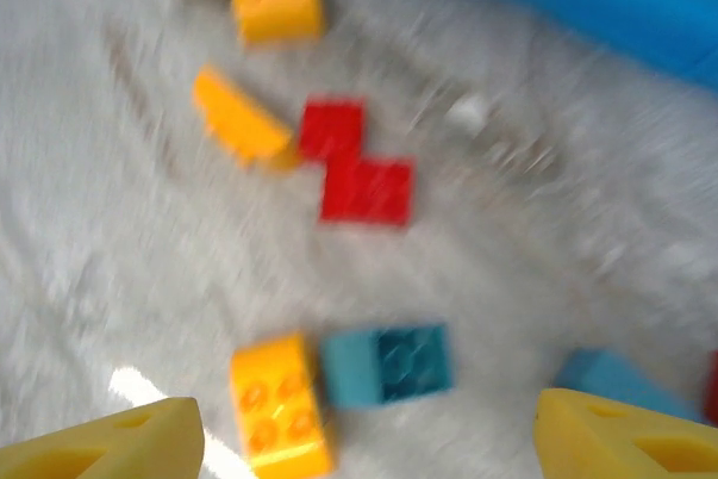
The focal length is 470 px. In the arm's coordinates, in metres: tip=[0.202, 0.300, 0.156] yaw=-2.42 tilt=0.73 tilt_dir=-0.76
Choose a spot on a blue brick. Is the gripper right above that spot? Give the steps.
Blue brick: at (385, 365)
Going straight down, the gripper lands at: (386, 395)
Gap right in the picture ≈ 0.000 m
Gap up in the picture ≈ 0.012 m
Picture right, in the arm's axes = (cos(yaw), sin(yaw)) = (cos(-2.42), sin(-2.42)) = (-0.751, -0.661)
Picture up, in the arm's axes = (-sin(yaw), cos(yaw)) = (0.661, -0.751)
Move = gap right × picture right + gap up × picture up = 0.000 × (-0.751, -0.661) + 0.012 × (0.661, -0.751) = (0.008, -0.009) m
New position = tip + move = (0.202, 0.300) + (0.008, -0.009) = (0.210, 0.291) m
Length of the move = √(0.008² + (-0.009)²) = 0.012 m
Lined up (within 0.02 m)? 0.012 < 0.02, so yes
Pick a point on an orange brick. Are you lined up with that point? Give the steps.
Orange brick: at (280, 408)
Going straight down, the gripper lands at: (386, 395)
Gap right in the picture ≈ -0.043 m
Gap up in the picture ≈ -0.003 m
Picture right, in the arm's axes = (cos(yaw), sin(yaw)) = (cos(-2.42), sin(-2.42)) = (-0.751, -0.661)
Picture up, in the arm's axes = (-sin(yaw), cos(yaw)) = (0.661, -0.751)
Move = gap right × picture right + gap up × picture up = -0.043 × (-0.751, -0.661) + (-0.003) × (0.661, -0.751) = (0.030, 0.031) m
New position = tip + move = (0.202, 0.300) + (0.030, 0.031) = (0.232, 0.331) m
Length of the move = √(0.030² + 0.031²) = 0.043 m
Lined up (within 0.02 m)? 0.043 ≥ 0.02, so no
